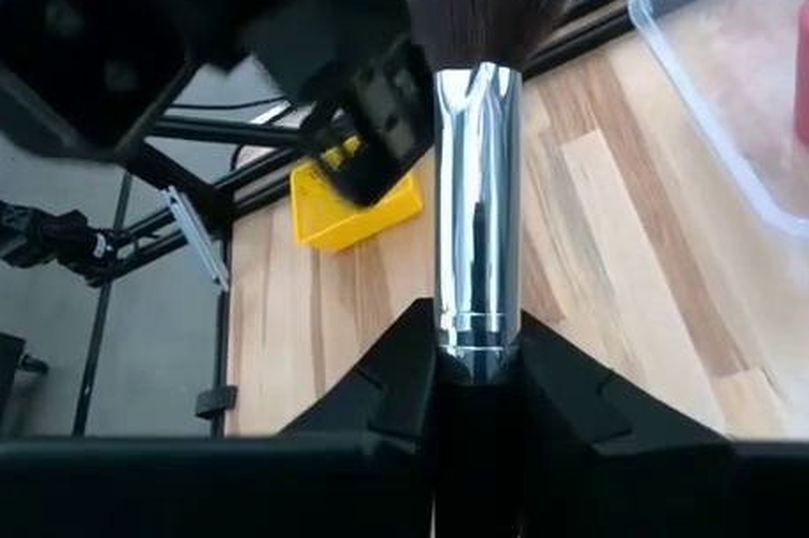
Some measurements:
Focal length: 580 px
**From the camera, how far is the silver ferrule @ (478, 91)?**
It's 83 mm away.

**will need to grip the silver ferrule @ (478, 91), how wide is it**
12 mm or so.

